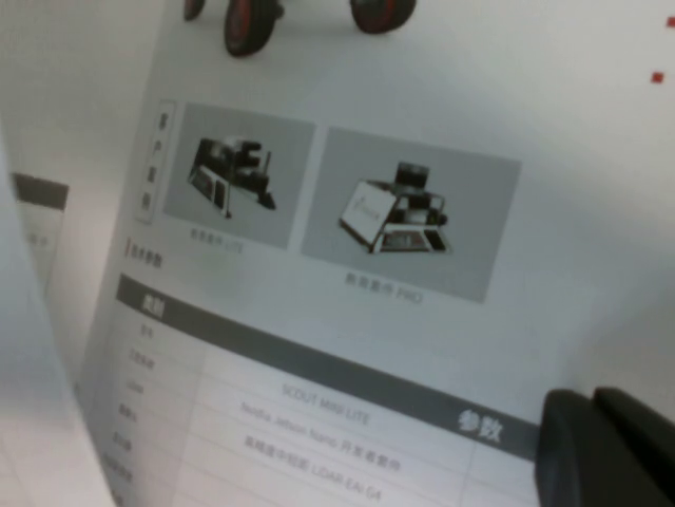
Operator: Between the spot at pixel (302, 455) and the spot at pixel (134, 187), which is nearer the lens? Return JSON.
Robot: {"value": "spot at pixel (302, 455)"}
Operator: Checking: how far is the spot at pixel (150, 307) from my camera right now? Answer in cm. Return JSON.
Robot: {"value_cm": 16.7}
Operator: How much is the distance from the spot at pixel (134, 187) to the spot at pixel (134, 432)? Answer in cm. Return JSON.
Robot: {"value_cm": 6.5}
